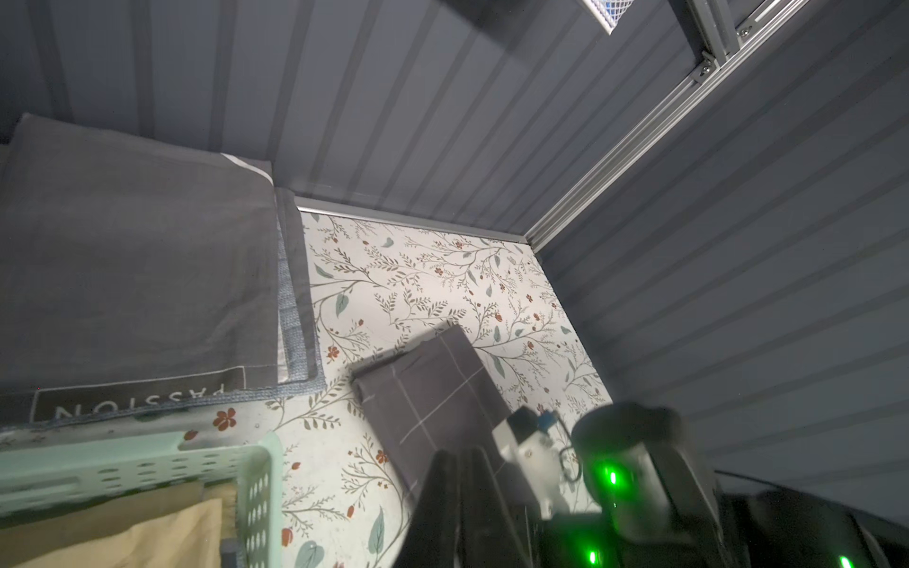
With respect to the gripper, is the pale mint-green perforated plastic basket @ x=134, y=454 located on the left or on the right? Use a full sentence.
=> To reach the pale mint-green perforated plastic basket @ x=134, y=454, the hand has to go left.
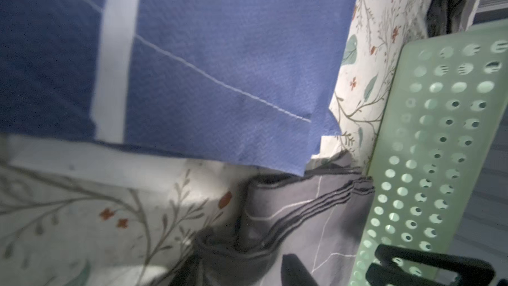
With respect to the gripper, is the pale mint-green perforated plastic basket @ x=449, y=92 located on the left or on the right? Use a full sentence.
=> To reach the pale mint-green perforated plastic basket @ x=449, y=92, the hand has to go right.
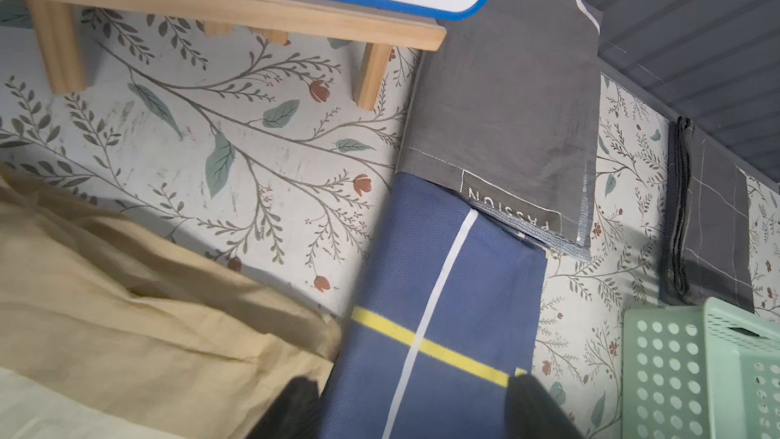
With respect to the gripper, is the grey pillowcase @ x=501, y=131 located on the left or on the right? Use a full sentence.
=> To reach the grey pillowcase @ x=501, y=131, the hand has to go right.
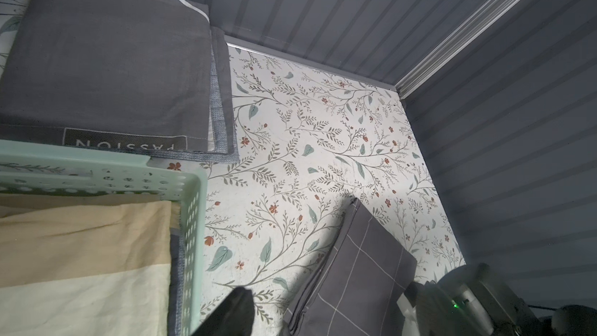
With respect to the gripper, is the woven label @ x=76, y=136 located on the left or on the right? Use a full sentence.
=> To reach the woven label @ x=76, y=136, the hand has to go left.
